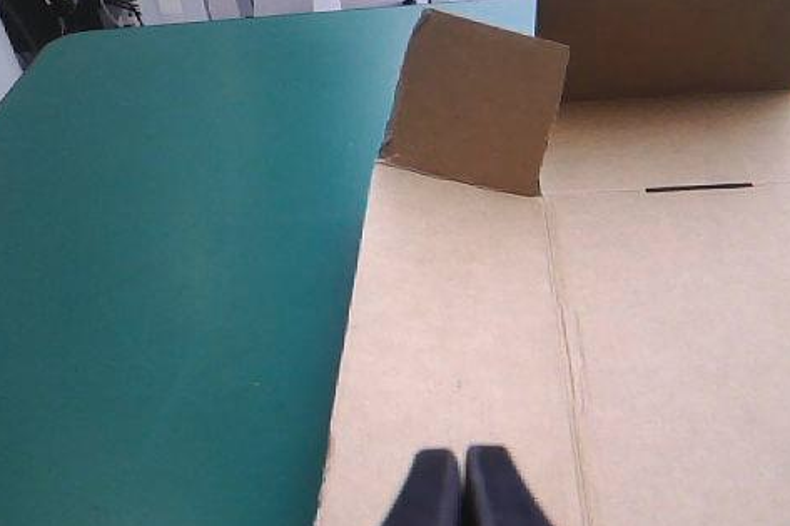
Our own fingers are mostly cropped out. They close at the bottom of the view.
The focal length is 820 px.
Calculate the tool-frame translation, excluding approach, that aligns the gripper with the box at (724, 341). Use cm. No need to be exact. Move 12 cm to the right and 8 cm down.
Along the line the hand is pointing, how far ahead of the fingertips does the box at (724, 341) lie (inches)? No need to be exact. About 10 in.
